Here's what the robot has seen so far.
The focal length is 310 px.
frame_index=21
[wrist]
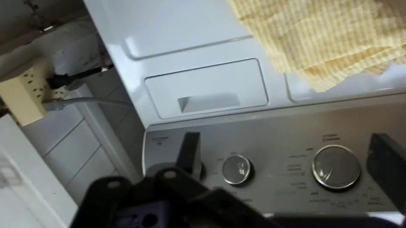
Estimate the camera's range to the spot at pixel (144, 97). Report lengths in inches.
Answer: 24.8 inches
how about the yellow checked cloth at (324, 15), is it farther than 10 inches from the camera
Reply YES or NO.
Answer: YES
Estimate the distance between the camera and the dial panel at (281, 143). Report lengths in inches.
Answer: 20.9 inches
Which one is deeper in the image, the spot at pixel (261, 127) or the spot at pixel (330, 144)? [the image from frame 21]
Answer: the spot at pixel (261, 127)
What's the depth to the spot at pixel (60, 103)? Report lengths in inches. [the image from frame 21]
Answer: 22.8 inches
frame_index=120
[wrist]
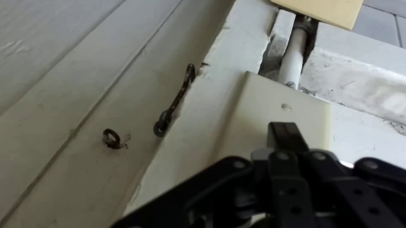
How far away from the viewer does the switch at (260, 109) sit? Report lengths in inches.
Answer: 8.1 inches
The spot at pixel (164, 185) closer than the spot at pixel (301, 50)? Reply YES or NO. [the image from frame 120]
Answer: YES
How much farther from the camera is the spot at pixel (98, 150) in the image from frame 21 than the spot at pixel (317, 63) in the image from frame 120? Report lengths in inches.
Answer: 21.6 inches
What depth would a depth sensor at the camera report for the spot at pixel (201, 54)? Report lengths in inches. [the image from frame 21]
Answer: 21.8 inches
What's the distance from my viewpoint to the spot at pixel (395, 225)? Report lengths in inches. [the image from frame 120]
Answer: 3.1 inches
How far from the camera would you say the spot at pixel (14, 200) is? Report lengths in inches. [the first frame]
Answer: 23.4 inches
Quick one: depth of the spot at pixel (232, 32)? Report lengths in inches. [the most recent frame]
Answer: 10.7 inches
